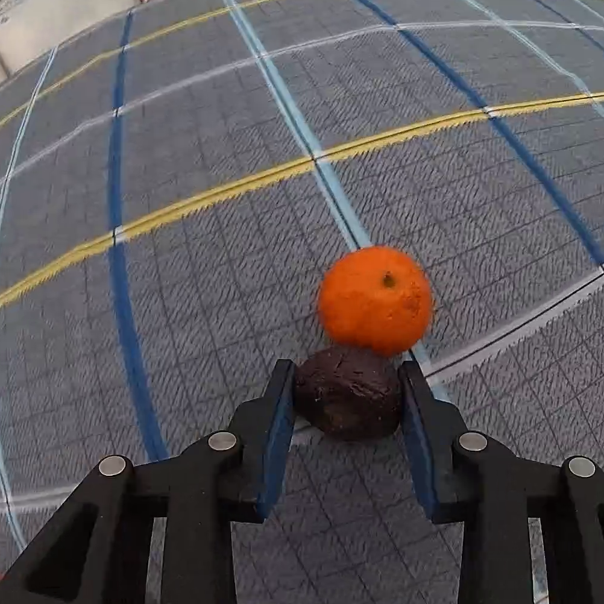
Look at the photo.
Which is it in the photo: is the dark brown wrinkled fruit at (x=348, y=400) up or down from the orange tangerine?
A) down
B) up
A
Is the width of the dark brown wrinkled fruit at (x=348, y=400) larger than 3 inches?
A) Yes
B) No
B
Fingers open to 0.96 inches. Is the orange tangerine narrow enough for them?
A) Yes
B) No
B
